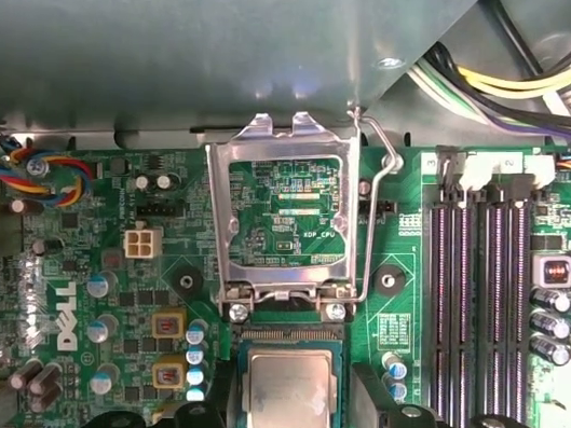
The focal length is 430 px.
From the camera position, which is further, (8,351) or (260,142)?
(8,351)

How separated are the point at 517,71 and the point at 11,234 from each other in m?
0.202

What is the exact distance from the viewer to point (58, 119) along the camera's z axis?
0.140 metres

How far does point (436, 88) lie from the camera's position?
0.152 metres

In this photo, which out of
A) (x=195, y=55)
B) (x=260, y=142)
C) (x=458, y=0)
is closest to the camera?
(x=458, y=0)

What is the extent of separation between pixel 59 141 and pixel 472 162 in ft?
0.499

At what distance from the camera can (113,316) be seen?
15.7 centimetres

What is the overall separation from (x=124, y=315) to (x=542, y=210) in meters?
0.160

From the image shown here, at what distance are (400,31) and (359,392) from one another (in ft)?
0.359

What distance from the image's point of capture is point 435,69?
0.142 meters

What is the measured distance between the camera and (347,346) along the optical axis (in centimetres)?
15.7

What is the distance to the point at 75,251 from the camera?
15.6 cm

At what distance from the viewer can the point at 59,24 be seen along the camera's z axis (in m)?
0.067

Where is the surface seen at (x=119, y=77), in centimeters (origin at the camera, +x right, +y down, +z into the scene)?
(-3.8, -3.1, 9.6)

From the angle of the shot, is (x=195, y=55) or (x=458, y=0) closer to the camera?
(x=458, y=0)

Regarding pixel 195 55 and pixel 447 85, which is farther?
pixel 447 85

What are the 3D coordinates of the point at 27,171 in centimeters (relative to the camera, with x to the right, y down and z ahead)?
(-9.7, -1.6, 15.5)

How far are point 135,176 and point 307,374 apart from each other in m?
0.096

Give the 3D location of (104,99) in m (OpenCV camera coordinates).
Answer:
(-0.051, -0.032, 0.117)

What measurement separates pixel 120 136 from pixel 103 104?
4.5cm

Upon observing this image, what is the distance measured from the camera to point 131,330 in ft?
0.517

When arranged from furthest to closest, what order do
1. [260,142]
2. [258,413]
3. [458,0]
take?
1. [258,413]
2. [260,142]
3. [458,0]

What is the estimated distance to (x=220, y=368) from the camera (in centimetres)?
14.4
